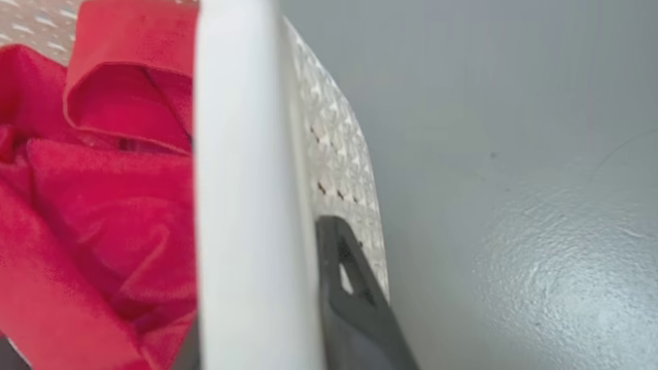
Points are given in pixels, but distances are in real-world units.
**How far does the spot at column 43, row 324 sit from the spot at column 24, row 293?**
10 mm.

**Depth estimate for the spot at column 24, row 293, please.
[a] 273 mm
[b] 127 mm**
b

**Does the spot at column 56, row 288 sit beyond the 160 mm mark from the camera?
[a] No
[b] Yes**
a

